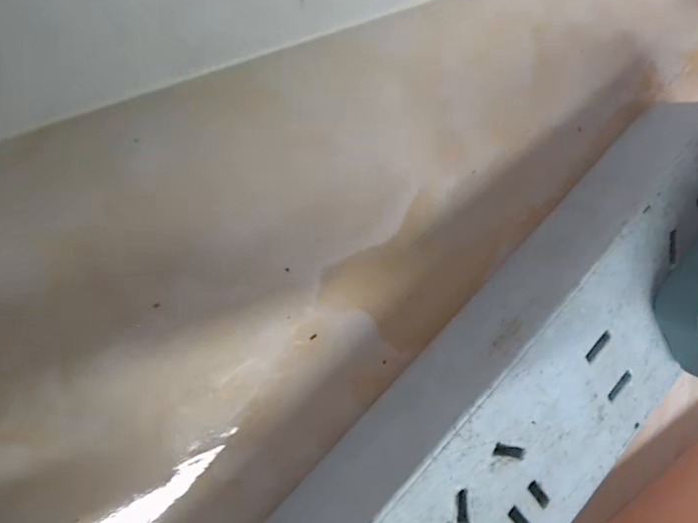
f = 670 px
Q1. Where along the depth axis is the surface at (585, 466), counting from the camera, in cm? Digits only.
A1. 13.6

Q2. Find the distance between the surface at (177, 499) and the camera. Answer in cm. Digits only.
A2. 13.0

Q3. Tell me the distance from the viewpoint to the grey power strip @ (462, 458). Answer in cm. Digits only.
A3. 12.1

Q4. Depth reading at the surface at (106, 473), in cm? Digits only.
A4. 12.4

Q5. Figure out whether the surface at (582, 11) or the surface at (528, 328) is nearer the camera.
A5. surface at (528, 328)

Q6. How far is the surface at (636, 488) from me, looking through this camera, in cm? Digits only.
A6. 18.6

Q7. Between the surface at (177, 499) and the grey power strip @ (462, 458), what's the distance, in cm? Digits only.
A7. 5.1

